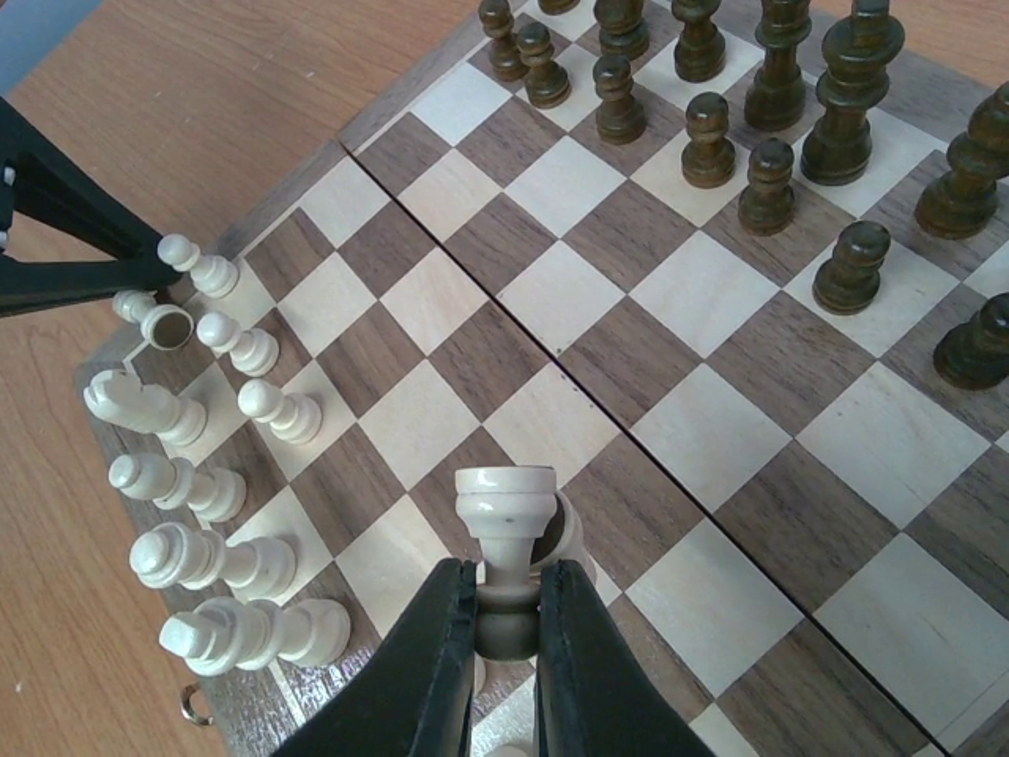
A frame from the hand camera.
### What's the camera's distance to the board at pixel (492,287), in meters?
0.199 meters.

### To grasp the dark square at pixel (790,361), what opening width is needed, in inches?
1.2 inches.

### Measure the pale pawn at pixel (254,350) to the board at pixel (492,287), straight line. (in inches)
3.3 inches.

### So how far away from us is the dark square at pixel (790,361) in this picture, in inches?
6.4 inches.

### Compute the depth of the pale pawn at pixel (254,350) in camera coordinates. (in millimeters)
209 millimeters.

